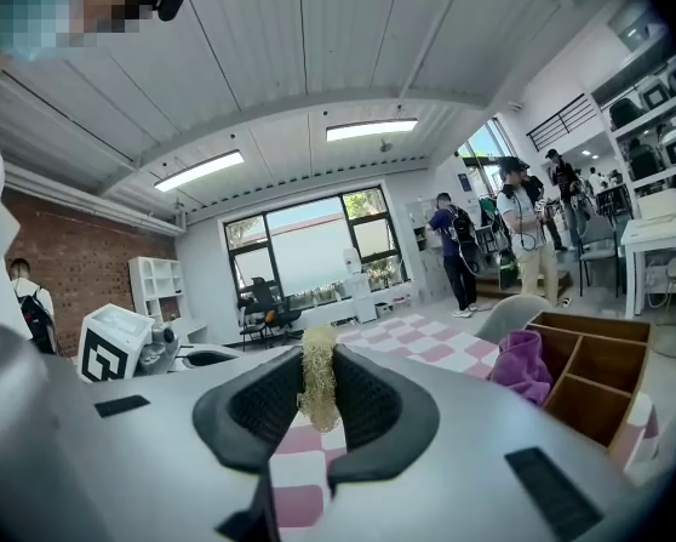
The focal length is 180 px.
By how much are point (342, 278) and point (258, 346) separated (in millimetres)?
2056

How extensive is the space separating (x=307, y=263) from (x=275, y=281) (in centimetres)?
74.2

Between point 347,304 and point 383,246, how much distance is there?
146.6cm

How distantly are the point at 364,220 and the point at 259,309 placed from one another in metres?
2.719

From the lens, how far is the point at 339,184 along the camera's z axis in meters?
3.483

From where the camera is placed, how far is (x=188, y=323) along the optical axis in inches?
103.24

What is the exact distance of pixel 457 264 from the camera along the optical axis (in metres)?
2.313

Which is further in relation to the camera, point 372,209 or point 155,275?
point 372,209

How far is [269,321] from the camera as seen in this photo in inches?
105.81

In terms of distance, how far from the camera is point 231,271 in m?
3.456

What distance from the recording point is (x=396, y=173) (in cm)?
358.5

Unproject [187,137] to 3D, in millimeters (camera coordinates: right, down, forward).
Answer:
(-1602, -1415, 1279)

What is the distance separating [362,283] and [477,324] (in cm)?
180.1

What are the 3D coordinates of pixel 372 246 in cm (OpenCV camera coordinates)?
(72.9, -50.3, 380.1)

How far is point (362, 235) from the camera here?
148.73 inches

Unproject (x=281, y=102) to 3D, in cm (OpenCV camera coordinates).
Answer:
(-55.2, -173.8, 138.8)

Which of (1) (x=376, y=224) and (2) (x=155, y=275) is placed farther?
(1) (x=376, y=224)

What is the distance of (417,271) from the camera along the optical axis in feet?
10.801

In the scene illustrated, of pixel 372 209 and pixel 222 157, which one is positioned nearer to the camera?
pixel 222 157

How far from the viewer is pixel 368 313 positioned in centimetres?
312.8

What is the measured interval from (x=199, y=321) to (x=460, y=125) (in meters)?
5.803

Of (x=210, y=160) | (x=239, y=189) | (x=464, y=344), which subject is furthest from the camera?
(x=239, y=189)

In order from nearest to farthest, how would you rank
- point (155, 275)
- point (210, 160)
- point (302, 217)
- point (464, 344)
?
point (464, 344)
point (210, 160)
point (155, 275)
point (302, 217)
